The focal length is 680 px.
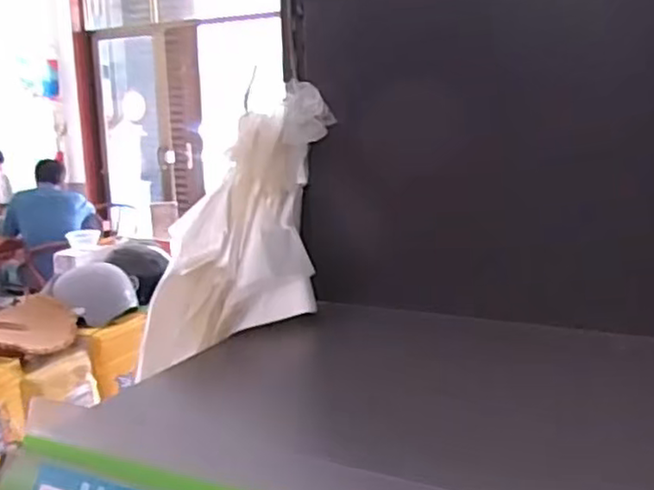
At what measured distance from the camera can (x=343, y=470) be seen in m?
0.43

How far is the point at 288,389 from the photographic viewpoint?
1.395ft

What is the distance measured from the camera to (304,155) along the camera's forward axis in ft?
1.55

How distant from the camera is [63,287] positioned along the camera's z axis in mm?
1894

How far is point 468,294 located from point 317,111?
0.21 meters

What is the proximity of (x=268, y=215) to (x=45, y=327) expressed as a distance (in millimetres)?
1465

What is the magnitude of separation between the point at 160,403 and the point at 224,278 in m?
0.09

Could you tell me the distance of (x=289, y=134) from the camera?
0.46 metres

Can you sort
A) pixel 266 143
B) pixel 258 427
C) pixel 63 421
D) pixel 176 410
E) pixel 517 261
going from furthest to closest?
pixel 517 261, pixel 266 143, pixel 258 427, pixel 176 410, pixel 63 421

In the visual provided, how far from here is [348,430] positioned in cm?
43.8

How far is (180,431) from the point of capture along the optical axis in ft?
1.19

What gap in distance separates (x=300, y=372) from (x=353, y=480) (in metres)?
0.07

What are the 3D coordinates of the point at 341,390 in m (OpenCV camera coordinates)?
(0.009, 0.094, 0.443)

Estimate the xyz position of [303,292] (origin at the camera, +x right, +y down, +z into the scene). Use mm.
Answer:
(-15, 30, 432)

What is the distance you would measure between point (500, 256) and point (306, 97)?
0.24 meters

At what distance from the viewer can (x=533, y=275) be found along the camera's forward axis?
0.59m

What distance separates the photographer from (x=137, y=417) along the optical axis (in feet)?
1.11

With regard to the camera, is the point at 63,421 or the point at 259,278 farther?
the point at 259,278

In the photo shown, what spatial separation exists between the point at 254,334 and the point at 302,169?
4.90 inches

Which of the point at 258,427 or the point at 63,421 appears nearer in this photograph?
the point at 63,421

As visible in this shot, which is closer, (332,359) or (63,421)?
(63,421)

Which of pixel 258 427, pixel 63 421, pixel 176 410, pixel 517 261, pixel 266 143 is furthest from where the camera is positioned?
pixel 517 261

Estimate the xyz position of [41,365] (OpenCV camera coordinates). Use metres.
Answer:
(-0.692, 0.292, 1.656)
